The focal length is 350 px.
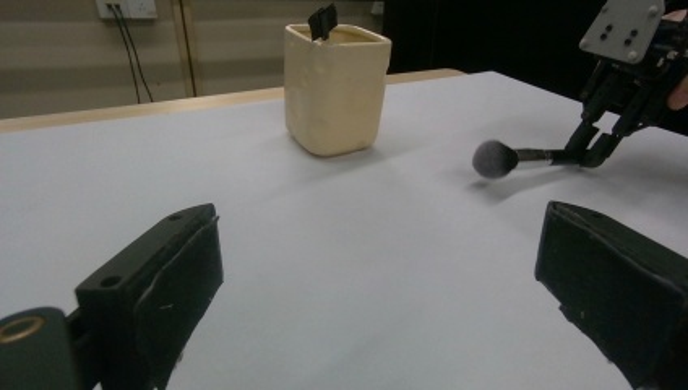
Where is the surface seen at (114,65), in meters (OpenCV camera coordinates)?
(-0.800, -0.448, 1.217)

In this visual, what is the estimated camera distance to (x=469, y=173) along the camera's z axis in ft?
1.157

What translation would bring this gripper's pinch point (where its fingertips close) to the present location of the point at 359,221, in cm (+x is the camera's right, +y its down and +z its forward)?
(0.2, 1.5, 16.0)

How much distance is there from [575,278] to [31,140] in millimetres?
432

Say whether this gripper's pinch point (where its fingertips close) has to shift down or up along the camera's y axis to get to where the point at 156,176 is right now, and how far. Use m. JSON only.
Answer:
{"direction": "up", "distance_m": 0.022}

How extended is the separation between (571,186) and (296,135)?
0.281m

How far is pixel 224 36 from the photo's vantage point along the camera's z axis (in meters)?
1.406

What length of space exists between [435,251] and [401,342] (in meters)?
0.082

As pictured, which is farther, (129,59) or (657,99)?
(129,59)

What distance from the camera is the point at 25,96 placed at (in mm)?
1123

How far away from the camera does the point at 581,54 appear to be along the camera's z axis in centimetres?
96.1

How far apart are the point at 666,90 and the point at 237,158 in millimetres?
389

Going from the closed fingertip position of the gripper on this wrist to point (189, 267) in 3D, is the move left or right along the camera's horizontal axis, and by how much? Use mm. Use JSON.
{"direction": "left", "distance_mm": 44}

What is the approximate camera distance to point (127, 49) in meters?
1.217

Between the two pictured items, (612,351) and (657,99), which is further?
(657,99)

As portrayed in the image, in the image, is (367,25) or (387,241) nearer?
(387,241)

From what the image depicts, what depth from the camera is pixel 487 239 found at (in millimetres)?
269

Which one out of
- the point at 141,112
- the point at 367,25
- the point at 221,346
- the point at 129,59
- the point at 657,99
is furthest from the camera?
the point at 367,25

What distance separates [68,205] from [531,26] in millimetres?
1244

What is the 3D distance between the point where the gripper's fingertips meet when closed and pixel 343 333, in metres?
0.106

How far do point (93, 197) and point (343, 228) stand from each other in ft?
0.636

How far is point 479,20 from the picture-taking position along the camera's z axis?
1.242 metres

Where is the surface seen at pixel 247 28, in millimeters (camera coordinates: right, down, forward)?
(-394, -682, 1439)

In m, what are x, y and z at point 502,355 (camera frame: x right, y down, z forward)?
(0.086, 0.087, 0.189)

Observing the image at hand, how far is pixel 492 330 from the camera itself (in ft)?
0.661

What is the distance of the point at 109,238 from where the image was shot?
23.5 cm

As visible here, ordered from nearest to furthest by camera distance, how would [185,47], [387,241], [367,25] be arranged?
[387,241] < [185,47] < [367,25]
